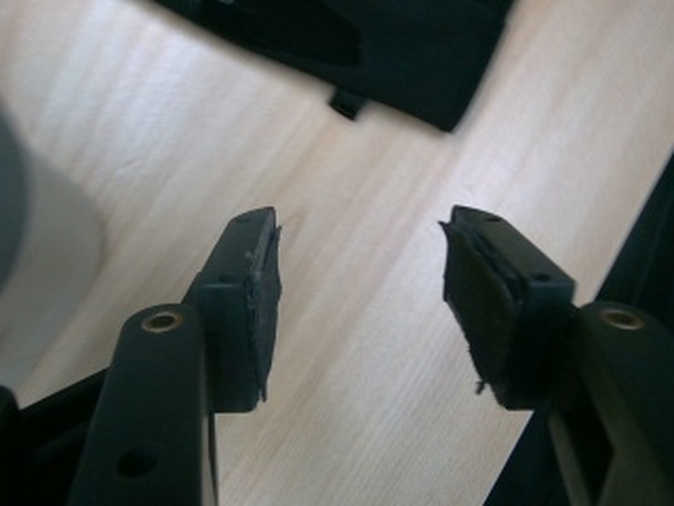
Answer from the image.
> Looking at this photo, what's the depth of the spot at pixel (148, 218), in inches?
7 in
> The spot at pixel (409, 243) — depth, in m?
0.19 m
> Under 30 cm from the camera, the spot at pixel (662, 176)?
Yes
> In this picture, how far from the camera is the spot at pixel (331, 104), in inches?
7 in
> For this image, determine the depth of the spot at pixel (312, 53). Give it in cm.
18 cm
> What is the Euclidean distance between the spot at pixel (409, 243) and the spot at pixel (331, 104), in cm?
6 cm
